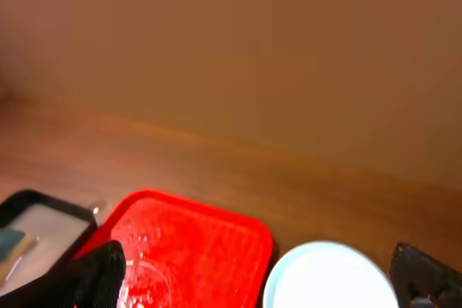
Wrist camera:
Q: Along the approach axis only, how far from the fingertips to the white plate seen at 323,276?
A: Roughly 23.7 cm.
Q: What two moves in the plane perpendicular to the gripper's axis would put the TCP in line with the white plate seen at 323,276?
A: 10.0 cm to the right, then 27.8 cm down.
